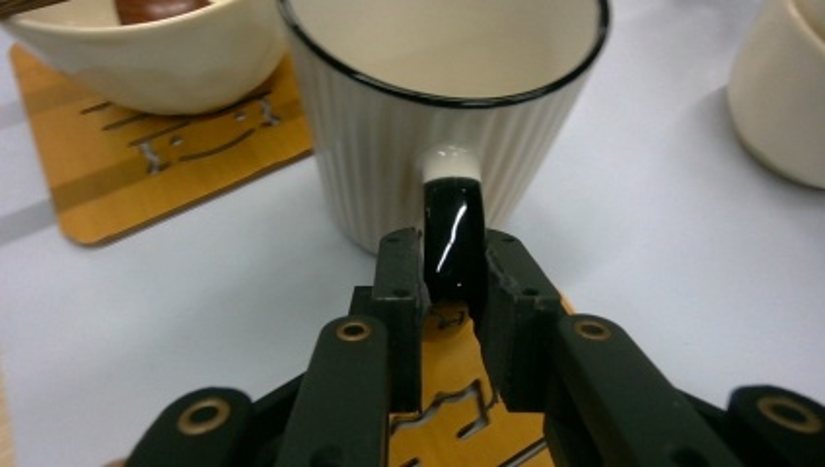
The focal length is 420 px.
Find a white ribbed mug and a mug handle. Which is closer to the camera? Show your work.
White ribbed mug: at (434, 76), depth ≈ 15.6 cm
Mug handle: at (454, 205), depth ≈ 9.0 cm
Depths: 9.0 < 15.6
Closer: mug handle
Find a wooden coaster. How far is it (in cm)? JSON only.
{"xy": [135, 164], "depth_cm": 18.7}
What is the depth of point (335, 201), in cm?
16.1
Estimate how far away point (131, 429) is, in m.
0.14
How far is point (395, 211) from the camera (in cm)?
12.9
